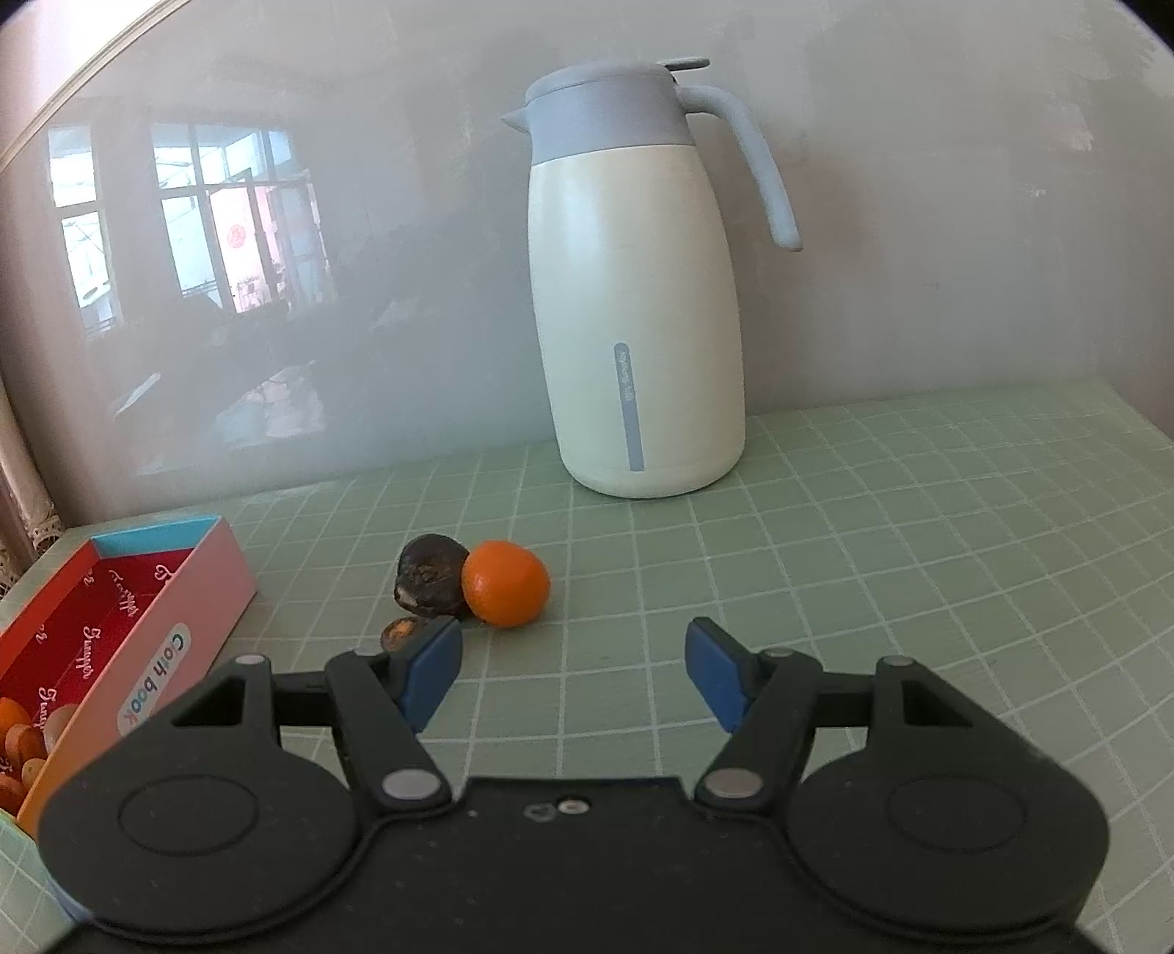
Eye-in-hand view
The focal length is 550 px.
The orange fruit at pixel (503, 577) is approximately 4.3 cm in width.
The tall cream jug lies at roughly 28.2 cm from the camera.
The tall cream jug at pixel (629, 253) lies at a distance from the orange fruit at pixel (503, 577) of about 18.7 cm.
